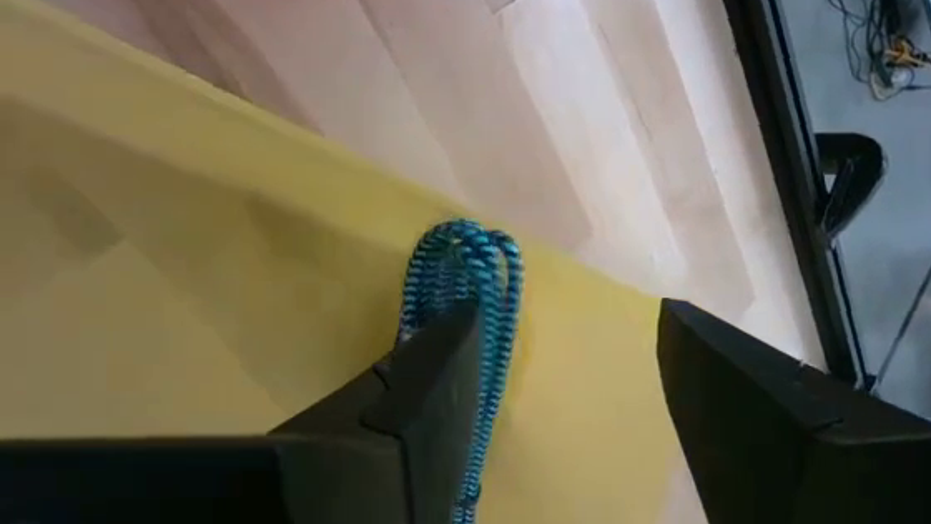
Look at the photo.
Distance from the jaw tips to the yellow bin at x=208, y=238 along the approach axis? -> about 44 millimetres
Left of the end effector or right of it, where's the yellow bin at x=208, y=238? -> left
